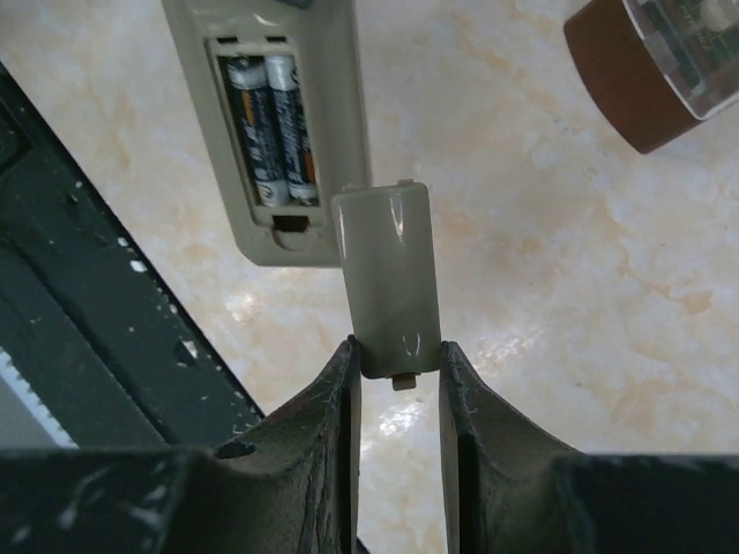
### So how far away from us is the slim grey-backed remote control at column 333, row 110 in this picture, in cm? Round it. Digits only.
14

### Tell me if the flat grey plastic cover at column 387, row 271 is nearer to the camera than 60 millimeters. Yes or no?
no

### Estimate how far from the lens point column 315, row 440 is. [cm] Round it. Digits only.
8

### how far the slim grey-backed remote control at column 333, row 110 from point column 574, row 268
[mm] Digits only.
221

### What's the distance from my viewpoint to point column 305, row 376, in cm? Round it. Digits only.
34

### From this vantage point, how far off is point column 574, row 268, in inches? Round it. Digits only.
12

